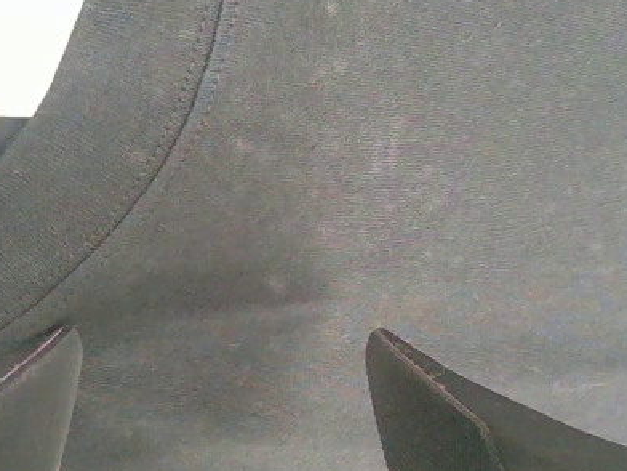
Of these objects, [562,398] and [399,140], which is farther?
[562,398]

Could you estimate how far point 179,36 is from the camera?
4.59 inches

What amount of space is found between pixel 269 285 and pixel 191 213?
1.20 inches

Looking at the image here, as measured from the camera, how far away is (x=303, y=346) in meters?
0.17

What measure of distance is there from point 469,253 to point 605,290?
6.3 centimetres

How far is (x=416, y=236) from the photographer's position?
0.17m

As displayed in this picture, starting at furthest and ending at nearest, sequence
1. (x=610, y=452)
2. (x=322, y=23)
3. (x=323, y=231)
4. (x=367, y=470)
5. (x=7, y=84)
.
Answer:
1. (x=367, y=470)
2. (x=323, y=231)
3. (x=322, y=23)
4. (x=7, y=84)
5. (x=610, y=452)

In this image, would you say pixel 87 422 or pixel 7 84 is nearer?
pixel 7 84

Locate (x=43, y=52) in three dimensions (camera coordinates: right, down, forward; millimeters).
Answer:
(-49, -33, 110)

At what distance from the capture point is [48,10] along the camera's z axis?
0.11 meters

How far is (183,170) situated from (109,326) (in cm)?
4.0

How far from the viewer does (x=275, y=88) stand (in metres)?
0.13

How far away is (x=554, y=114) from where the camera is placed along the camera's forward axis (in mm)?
174

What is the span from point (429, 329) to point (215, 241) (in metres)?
0.08

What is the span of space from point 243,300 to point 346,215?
0.104ft

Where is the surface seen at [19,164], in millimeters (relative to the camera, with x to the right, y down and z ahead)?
(-56, -14, 115)

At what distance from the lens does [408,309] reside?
0.18 m

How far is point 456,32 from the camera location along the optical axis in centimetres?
14.9

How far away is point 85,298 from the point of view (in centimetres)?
12.9

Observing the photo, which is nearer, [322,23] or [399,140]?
[322,23]

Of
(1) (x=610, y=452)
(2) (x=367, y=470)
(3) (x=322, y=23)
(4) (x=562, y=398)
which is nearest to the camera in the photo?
(1) (x=610, y=452)

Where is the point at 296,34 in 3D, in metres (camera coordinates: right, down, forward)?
(-0.004, -0.040, 0.128)

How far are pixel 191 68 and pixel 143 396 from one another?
0.267ft
